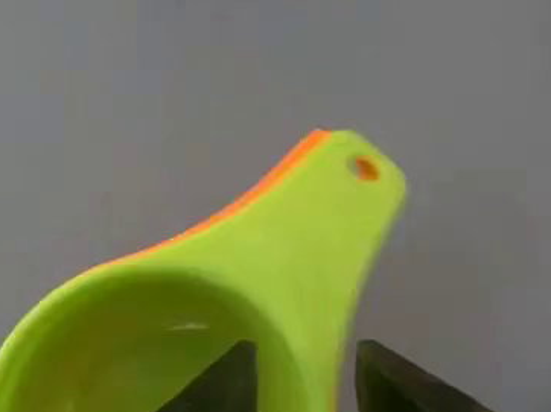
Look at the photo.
Prompt: Can you see a green cup? Answer yes or no.
Response: yes

